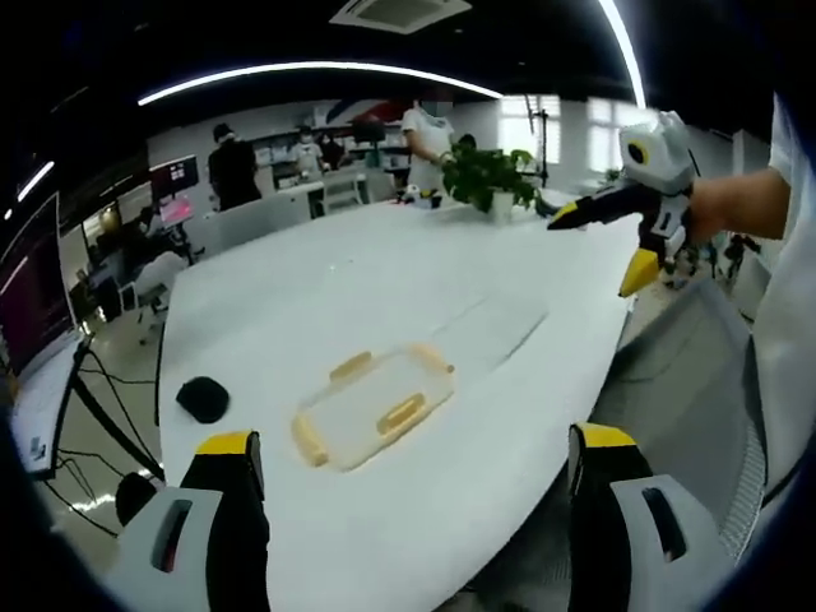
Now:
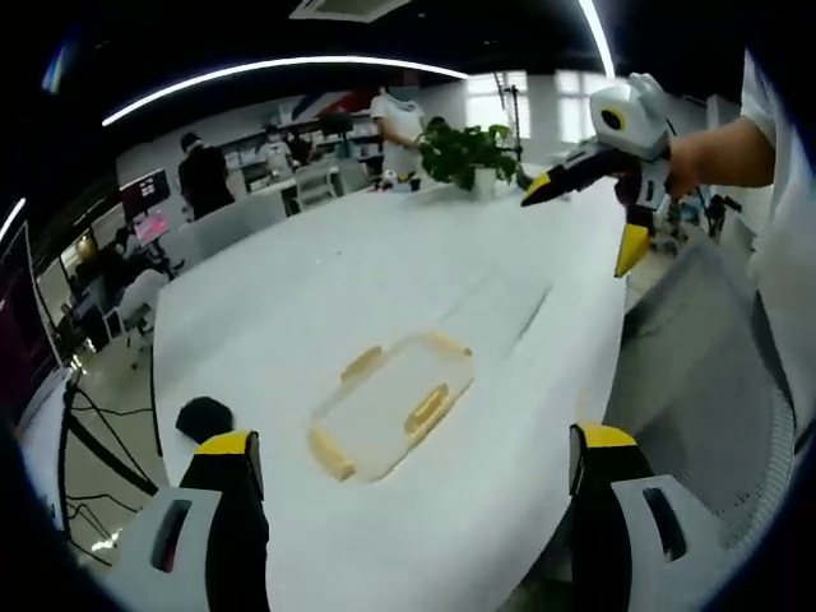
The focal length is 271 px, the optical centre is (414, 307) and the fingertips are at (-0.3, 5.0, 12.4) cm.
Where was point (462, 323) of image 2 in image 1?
[453, 339]
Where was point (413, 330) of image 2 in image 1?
[405, 341]
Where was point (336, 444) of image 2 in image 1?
[315, 435]
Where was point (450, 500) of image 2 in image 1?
[409, 499]
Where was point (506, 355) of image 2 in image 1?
[490, 373]
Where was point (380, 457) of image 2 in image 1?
[352, 451]
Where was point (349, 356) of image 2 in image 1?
[342, 357]
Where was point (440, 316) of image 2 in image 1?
[434, 330]
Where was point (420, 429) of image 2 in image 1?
[392, 431]
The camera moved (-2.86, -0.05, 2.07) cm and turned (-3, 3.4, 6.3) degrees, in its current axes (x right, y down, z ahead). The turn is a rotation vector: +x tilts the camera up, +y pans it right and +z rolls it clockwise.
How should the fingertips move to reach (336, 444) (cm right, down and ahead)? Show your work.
Same point in image 1: (315, 435)
Lens distortion: noticeable, but triangulation still works here
Corrected for the turn = (315, 435) rotated by (3, -3.4, -6.3) degrees = (313, 431)
Shift in x = 313 − 336 = -23 px
Pixels from centre = 313 − 414 = -101 px
Depth = (focal length × move right − pixels from centre × move ahead) / shift = (271 × (-2.86) − (-101) × 2.07) / (-23) = (-775.06 − (-209.07)) / (-23) = -565.99 / (-23) = 24.6 cm
Right of the camera ≈ -8.1 cm
Down from the camera ≈ 14.2 cm
From the fingertips = (right, down, depth) − fingertips = (-8.1, 14.2, 24.6) − (-0.3, 5.0, 12.4) = (-7.8, 9.2, 12.2) cm
Between the fingers? no
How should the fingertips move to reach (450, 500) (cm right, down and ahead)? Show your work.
Same point in image 1: (409, 499)
Lens distortion: too large to triangulate
Depth by eye ≈ 18.6 cm
Right of the camera ≈ 3.1 cm
Down from the camera ≈ 16.4 cm
From the fingertips = (right, down, depth) − fingertips = (3.1, 16.4, 18.6) − (-0.3, 5.0, 12.4) = (3.4, 11.4, 6.2) cm
Between the fingers? no
